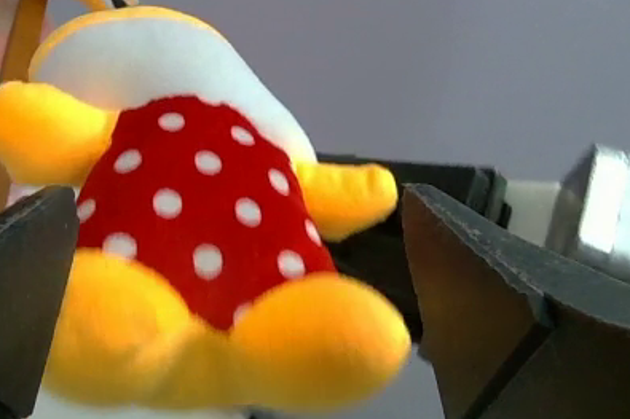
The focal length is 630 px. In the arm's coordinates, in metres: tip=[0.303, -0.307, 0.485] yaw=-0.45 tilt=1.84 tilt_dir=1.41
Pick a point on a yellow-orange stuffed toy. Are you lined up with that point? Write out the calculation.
Yellow-orange stuffed toy: pixel (206, 301)
Spot straight below the gripper: (171, 251)
Gap right in the image: about 0.012 m
Gap up in the image: about -0.010 m
Image right, in the arm's axes = (cos(yaw), sin(yaw)) = (cos(-0.45), sin(-0.45)) = (0.900, -0.435)
Image up, in the arm's axes = (-sin(yaw), cos(yaw)) = (0.435, 0.900)
Move = gap right * image right + gap up * image up = 0.012 * (0.900, -0.435) + (-0.010) * (0.435, 0.900) = (0.006, -0.014) m
Target = tip + move = (0.303, -0.307) + (0.006, -0.014) = (0.309, -0.321) m
Length of the move = sqrt(0.006^2 + (-0.014)^2) = 0.015 m
Lined up (within 0.02 m)? 0.015 < 0.02, so yes
